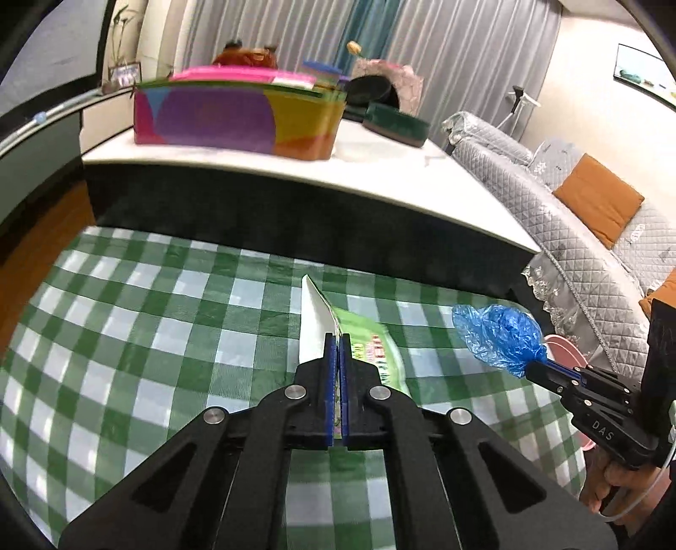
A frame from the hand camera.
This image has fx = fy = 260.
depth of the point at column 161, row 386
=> 14.9 cm
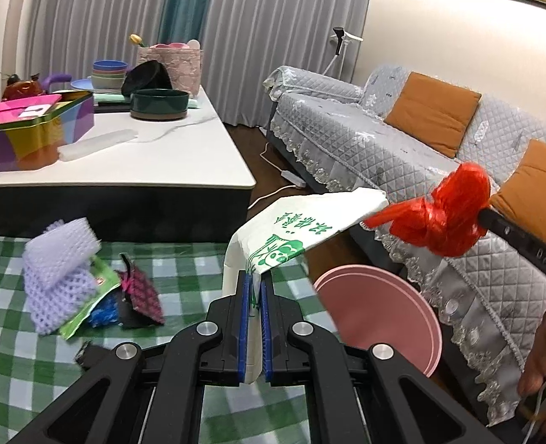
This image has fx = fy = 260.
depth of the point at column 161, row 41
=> 146.2 cm
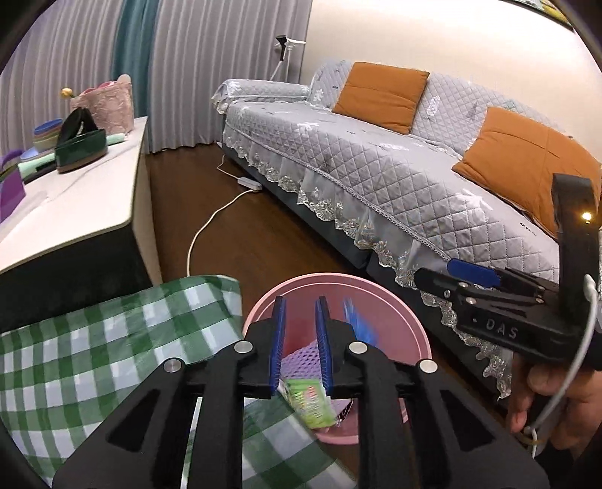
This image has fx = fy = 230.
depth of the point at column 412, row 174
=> 47.0 cm
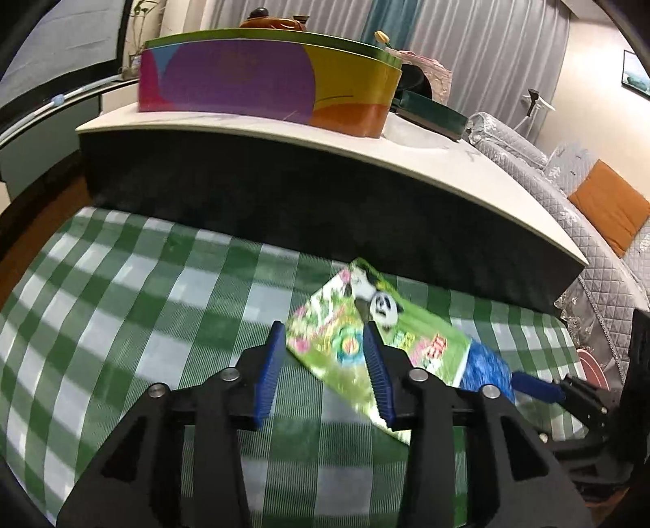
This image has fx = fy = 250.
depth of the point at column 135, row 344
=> 12.2 cm
